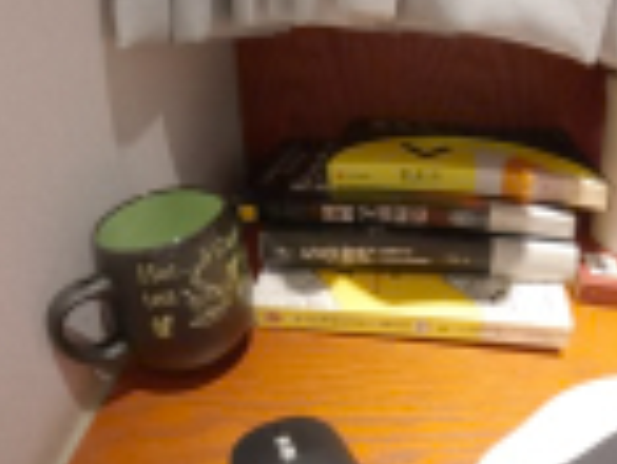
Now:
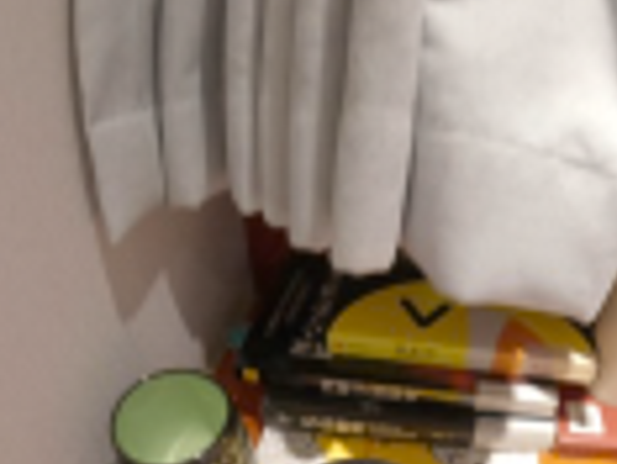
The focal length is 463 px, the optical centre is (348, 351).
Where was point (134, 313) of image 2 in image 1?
[129, 142]
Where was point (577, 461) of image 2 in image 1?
[603, 309]
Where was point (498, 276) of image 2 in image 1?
[494, 7]
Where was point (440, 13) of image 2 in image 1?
out of view
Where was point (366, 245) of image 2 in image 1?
out of view
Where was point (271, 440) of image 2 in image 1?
[269, 279]
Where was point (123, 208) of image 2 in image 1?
[133, 21]
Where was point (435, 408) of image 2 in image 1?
[446, 231]
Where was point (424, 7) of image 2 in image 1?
out of view
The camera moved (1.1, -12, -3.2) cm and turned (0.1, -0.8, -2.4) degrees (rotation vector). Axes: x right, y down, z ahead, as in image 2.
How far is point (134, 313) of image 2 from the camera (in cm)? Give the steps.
In image 1: (129, 142)
Lens distortion: too large to triangulate
Depth by eye ≈ 29.7 cm
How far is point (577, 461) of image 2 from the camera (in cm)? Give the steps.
In image 1: (603, 309)
Lens distortion: too large to triangulate
Depth by eye ≈ 35.9 cm
